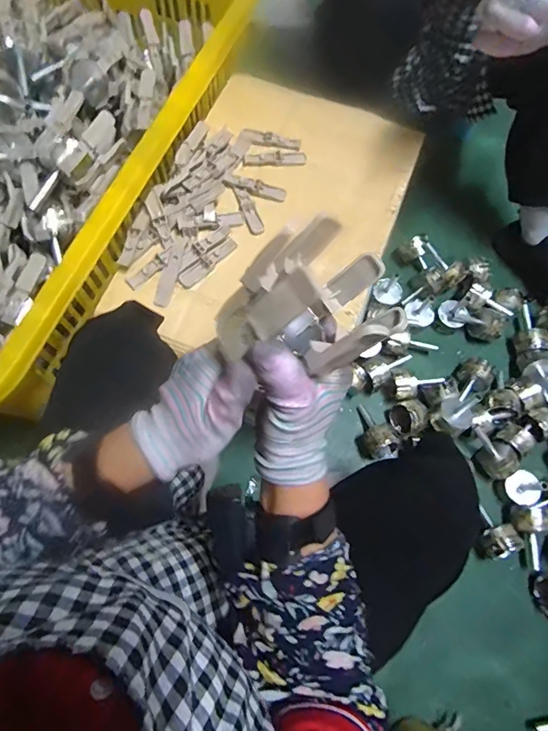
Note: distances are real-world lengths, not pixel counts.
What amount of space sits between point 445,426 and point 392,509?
35.4 cm

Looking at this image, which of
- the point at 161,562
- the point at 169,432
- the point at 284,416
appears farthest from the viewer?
the point at 161,562

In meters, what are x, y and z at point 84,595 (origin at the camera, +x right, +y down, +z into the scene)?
(-0.108, 0.132, 0.245)

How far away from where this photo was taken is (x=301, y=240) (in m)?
0.29

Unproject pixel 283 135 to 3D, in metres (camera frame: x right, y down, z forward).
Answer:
(0.016, -0.377, 0.700)

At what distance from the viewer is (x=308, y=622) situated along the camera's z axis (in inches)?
12.30

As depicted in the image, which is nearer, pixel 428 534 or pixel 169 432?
pixel 169 432

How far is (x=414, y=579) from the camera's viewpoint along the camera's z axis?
43.2 cm

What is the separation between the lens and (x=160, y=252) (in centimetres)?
60.4

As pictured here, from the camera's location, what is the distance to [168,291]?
1.958 ft

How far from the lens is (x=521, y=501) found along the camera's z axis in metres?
0.76

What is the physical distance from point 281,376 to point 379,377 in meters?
0.59

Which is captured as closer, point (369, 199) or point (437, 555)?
point (437, 555)

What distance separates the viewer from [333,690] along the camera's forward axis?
1.000 ft

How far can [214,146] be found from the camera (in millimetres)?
647

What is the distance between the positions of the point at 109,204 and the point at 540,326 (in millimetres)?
839

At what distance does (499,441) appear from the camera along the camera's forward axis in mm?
807

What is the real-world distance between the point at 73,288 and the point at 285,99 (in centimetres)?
49.2

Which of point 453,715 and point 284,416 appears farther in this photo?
point 453,715

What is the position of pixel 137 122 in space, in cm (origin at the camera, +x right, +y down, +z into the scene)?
(-20.1, -35.8, 63.0)

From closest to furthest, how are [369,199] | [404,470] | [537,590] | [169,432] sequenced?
1. [169,432]
2. [404,470]
3. [369,199]
4. [537,590]

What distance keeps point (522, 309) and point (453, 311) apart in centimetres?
14.8

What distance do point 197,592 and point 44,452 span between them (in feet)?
0.67
